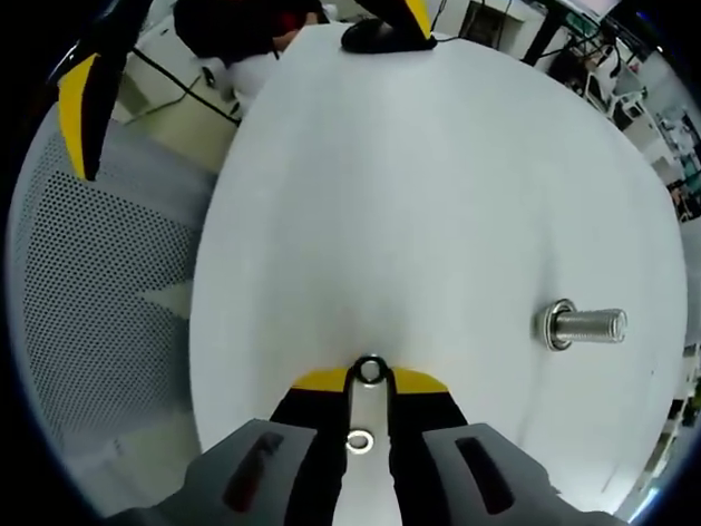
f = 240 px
the depth at the washer at 370,371? -> 11.9 cm
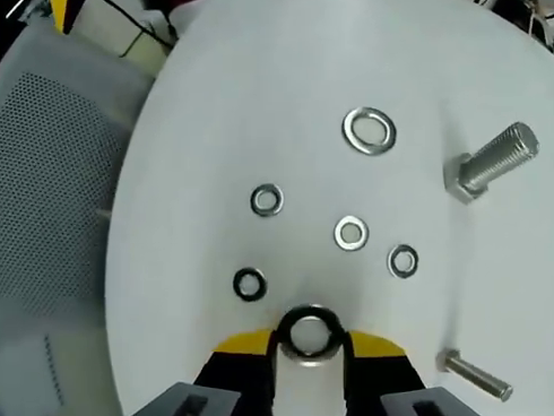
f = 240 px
the depth at the large washer at 310,311? -> 11.5 cm
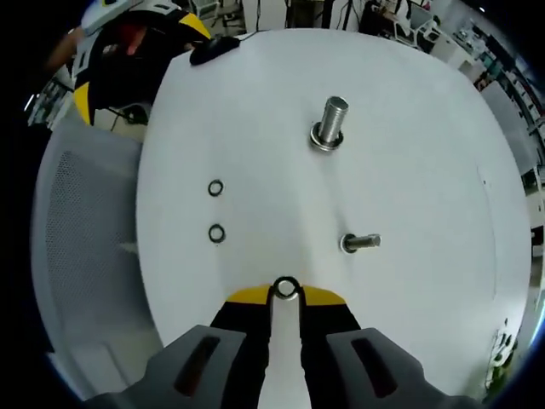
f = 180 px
the depth at the small bolt at 361,243? -> 12.7 cm
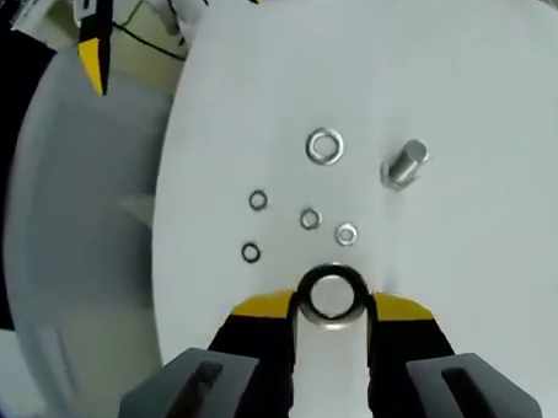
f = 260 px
the depth at the loose large washer at 326,143? -> 23.2 cm
